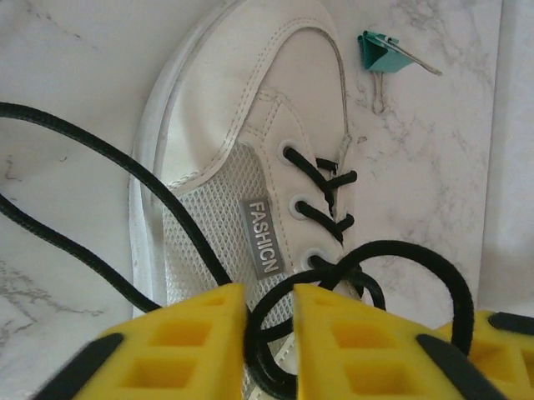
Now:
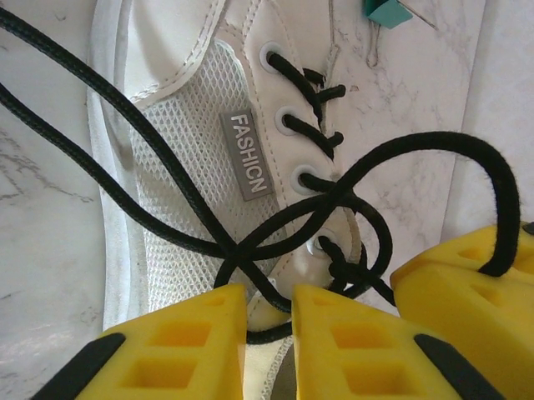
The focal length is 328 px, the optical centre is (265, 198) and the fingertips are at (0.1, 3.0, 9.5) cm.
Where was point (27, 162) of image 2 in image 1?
[39, 293]
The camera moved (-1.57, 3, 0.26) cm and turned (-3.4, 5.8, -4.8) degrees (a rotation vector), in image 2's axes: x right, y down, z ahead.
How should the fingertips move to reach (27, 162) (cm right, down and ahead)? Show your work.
Same point in image 1: (39, 293)
Lens distortion: small
Without the rotation = (39, 293) rotated by (3.4, -5.8, 4.8) degrees = (-17, 257)
Parallax in y = 257 - 162 = 95 px
Pixels from centre = 257 - 198 = 59 px
Depth = (focal length × move down - pixels from centre × move ahead) / parallax = (328 × 3 - 59 × 0.26) / 95 = (984 - 15.34) / 95 = 968.66 / 95 = 10.2 cm
Right of the camera = (x - centre x) × depth / focal length = (27 - 265) × 10.2 / 328 = -7.4 cm
Down from the camera = (y - centre y) × depth / focal length = (162 - 198) × 10.2 / 328 = -1.1 cm
Offset = (right, down, depth) - fingertips = (-7.4, -1.1, 10.2) - (0.1, 3.0, 9.5) = (-7.5, -4.1, 0.7) cm
Between the fingers? no
